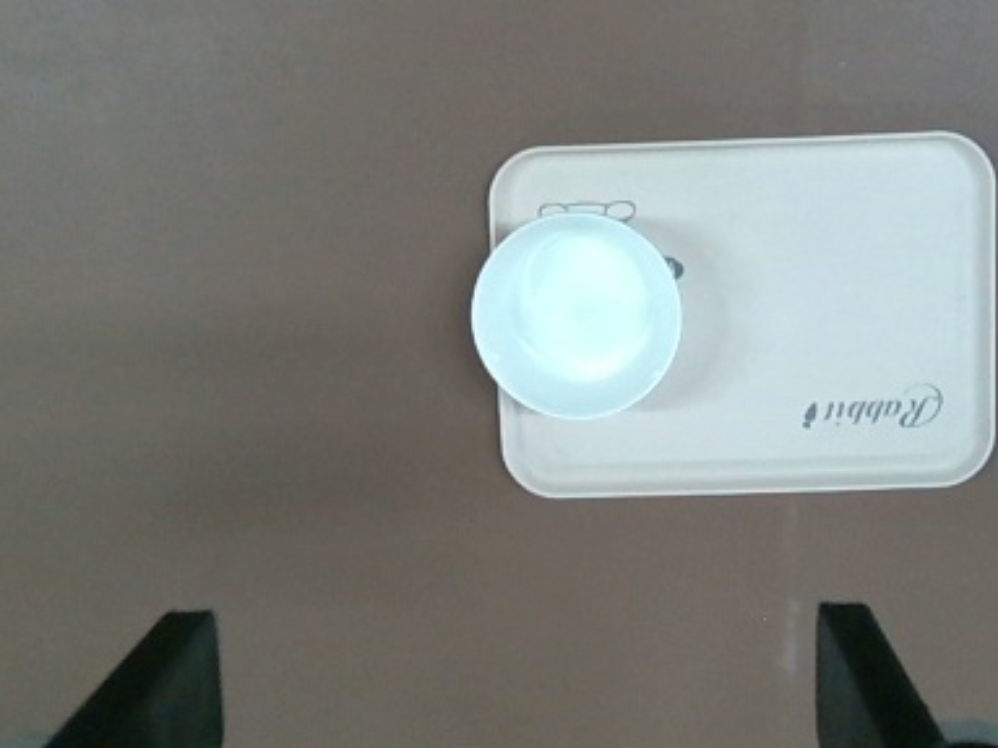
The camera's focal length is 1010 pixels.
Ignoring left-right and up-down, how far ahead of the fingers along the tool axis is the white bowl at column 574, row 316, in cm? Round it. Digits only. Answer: 45
